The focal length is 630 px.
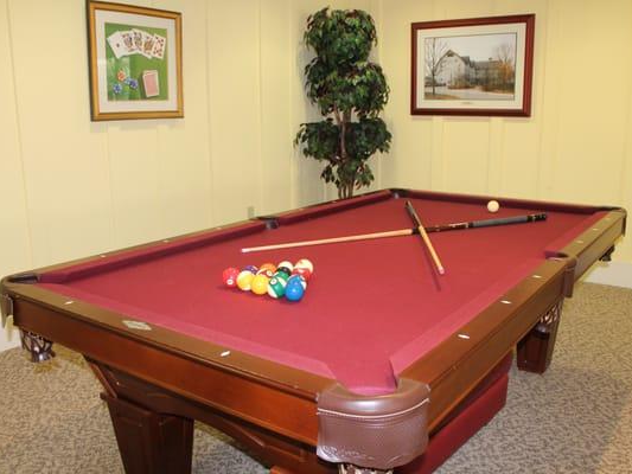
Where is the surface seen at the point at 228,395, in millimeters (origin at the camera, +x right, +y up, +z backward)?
(-184, -331, -1317)

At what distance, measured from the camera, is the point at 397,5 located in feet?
16.6

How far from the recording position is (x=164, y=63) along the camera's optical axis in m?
3.85

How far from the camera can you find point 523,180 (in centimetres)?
472

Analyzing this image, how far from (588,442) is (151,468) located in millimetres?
1605

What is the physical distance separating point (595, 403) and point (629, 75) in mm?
2473

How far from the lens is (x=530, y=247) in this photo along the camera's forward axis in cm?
237

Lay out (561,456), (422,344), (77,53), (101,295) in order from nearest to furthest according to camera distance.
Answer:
1. (422,344)
2. (101,295)
3. (561,456)
4. (77,53)

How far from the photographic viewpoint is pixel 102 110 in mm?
3576

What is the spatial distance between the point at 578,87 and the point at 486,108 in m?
0.65

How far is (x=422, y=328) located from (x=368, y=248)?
34.4 inches

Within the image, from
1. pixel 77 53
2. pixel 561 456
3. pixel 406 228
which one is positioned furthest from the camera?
pixel 77 53

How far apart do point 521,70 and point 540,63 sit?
13 cm

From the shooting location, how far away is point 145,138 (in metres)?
3.87

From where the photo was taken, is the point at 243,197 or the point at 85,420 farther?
the point at 243,197

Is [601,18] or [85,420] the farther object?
[601,18]

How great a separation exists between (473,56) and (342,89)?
3.44ft

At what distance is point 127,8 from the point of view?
357 centimetres

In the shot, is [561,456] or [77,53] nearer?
[561,456]

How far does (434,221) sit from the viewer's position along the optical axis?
2.92m

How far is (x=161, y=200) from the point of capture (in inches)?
159

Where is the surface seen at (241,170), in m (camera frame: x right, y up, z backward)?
(-0.54, 0.49, -4.57)

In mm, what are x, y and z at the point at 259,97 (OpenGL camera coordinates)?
(-419, 1024, -4623)
